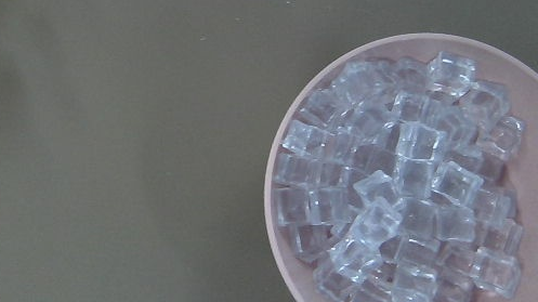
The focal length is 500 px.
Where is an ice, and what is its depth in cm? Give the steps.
Position in the image: (450, 71)
Endpoints: (427, 67), (473, 81)
Size in pixels = √((473 − 427)² + (81 − 67)²) = 48 px
True size ≈ 3.4 cm
Distance = focal length × true size ÷ size in pixels = 500 × 3.4 ÷ 48 = 35.4 cm
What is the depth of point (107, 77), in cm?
41.9
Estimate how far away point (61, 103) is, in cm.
41.5
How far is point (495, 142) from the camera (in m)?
0.362
